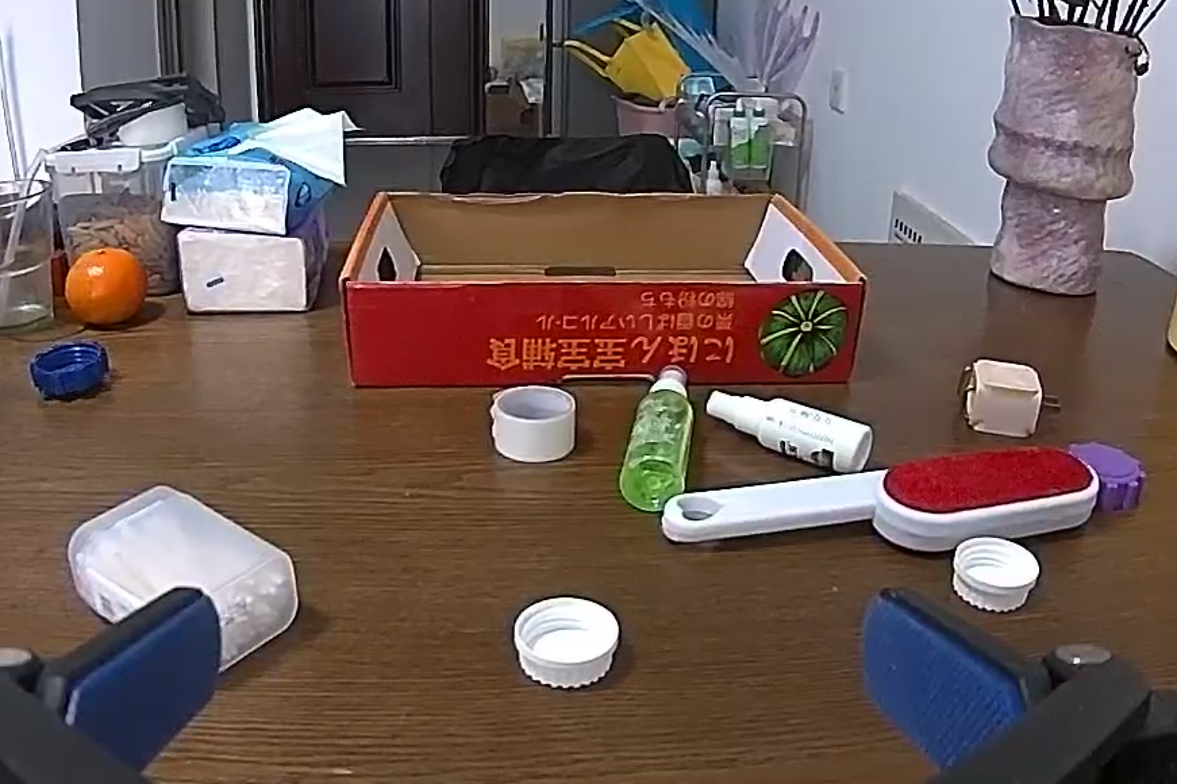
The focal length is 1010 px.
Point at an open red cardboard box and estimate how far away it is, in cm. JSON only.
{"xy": [602, 311], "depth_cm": 62.0}
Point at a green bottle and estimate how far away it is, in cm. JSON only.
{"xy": [654, 431], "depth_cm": 52.0}
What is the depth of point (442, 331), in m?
0.62
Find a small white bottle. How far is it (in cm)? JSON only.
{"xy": [791, 427], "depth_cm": 54.7}
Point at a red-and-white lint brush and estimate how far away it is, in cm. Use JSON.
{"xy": [903, 499], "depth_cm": 46.5}
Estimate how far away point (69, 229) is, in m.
0.77
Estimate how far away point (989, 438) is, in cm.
58.1
